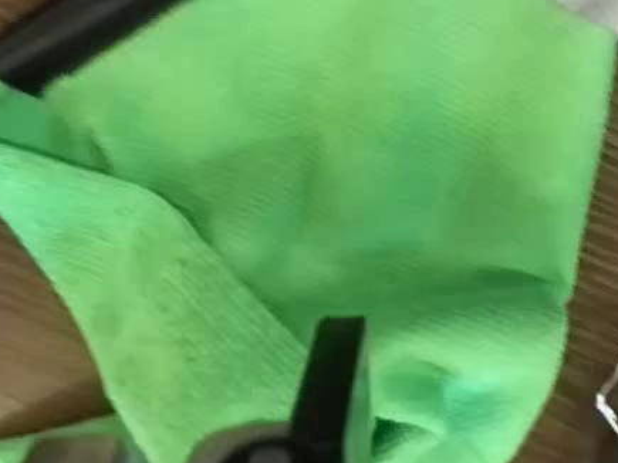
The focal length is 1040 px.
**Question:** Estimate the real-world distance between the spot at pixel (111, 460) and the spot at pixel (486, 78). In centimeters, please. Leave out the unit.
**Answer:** 17.2

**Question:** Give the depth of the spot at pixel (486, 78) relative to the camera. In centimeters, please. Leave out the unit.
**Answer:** 26.1

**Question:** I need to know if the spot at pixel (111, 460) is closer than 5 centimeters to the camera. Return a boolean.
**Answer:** false

